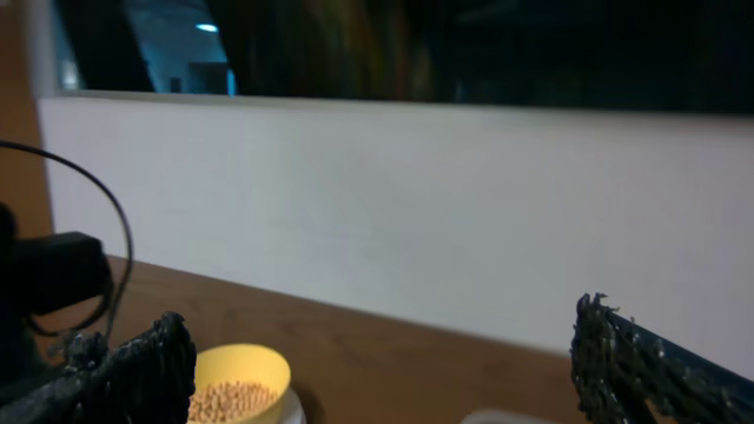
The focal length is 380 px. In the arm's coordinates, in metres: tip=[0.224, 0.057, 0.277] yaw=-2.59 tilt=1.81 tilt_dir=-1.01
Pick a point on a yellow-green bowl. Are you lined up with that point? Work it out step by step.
Yellow-green bowl: at (233, 363)
Spot straight below the gripper: below the image
Gap right in the image: about -0.149 m
Gap up in the image: about 0.302 m
Image right, in the arm's axes = (cos(yaw), sin(yaw)) = (cos(-2.59), sin(-2.59)) = (-0.852, -0.524)
Image up, in the arm's axes = (-sin(yaw), cos(yaw)) = (0.524, -0.852)
Move = gap right * image right + gap up * image up = -0.149 * (-0.852, -0.524) + 0.302 * (0.524, -0.852) = (0.285, -0.179) m
Goal = tip + move = (0.224, 0.057) + (0.285, -0.179) = (0.509, -0.122) m
Length of the move = sqrt(0.285^2 + (-0.179)^2) = 0.337 m
Lined up (within 0.02 m)? 0.337 >= 0.02, so no
